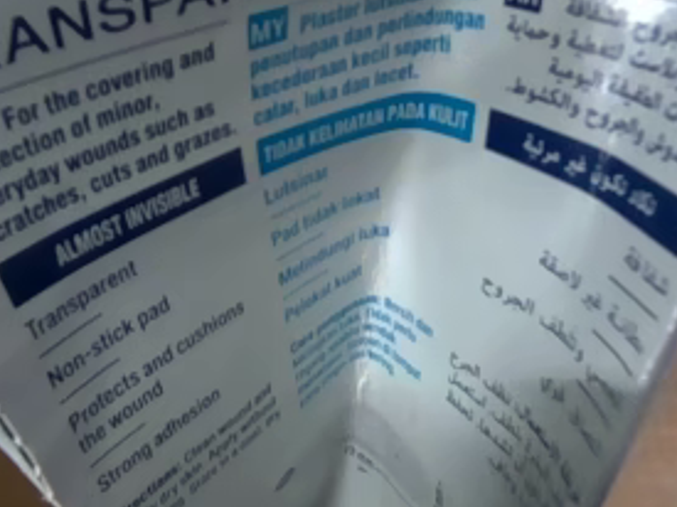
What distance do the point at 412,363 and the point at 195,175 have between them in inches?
1.18

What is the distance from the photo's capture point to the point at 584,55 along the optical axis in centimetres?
6.5

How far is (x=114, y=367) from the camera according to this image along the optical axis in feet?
0.225

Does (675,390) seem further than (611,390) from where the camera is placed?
Yes

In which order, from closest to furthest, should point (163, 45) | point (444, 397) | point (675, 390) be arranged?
point (163, 45) < point (444, 397) < point (675, 390)

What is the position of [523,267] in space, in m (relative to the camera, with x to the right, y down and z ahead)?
(0.016, 0.001, 0.072)

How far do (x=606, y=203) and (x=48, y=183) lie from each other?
0.045 metres

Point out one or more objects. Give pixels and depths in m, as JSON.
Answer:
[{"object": "white plaster packet", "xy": [323, 193], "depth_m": 0.073}]

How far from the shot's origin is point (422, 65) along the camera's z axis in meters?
0.071

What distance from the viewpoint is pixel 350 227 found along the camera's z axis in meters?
0.077

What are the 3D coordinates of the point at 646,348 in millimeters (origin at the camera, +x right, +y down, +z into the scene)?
(25, 8, 67)

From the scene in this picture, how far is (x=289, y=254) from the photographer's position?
0.074 meters

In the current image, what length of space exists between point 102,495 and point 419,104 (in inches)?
1.78

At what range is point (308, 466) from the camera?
85 millimetres

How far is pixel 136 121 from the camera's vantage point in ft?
0.200

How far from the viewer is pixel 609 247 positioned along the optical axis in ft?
0.222

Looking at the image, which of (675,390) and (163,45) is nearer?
(163,45)
